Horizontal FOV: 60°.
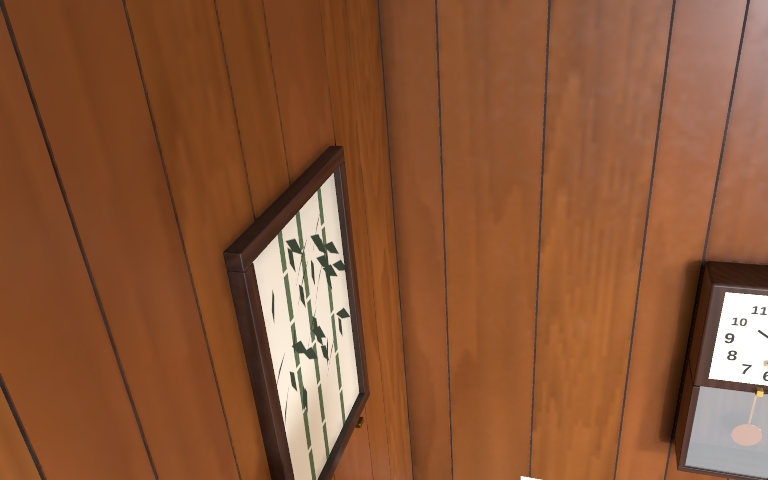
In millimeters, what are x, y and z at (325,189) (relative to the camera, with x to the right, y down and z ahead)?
(-90, -78, 1028)

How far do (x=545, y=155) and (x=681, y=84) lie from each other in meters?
0.264

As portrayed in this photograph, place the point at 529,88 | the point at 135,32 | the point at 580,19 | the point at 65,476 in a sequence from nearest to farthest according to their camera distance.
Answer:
the point at 65,476 → the point at 135,32 → the point at 580,19 → the point at 529,88

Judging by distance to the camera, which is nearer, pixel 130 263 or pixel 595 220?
pixel 130 263

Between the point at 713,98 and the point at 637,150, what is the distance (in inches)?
5.92

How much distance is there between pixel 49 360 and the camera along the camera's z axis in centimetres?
53.0

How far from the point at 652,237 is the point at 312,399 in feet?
2.396

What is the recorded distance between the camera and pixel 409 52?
1.267 metres

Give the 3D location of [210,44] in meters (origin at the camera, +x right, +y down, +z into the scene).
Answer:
(-0.186, -0.209, 0.716)

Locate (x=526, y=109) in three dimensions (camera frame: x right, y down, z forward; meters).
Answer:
(0.267, -0.244, 1.254)

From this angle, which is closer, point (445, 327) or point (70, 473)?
point (70, 473)

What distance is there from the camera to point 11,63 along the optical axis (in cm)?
47.5

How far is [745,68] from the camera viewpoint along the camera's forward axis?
1116mm

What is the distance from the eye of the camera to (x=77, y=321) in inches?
21.89

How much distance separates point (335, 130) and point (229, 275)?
15.12 inches

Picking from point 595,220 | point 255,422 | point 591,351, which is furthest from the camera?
point 591,351

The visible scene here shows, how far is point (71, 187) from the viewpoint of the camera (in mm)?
539

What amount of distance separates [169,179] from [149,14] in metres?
0.155

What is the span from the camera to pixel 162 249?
0.661 metres

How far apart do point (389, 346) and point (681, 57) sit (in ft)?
2.685

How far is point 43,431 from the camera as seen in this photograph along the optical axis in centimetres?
52.9

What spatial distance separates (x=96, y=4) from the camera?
55.0cm

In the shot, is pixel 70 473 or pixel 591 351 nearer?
pixel 70 473
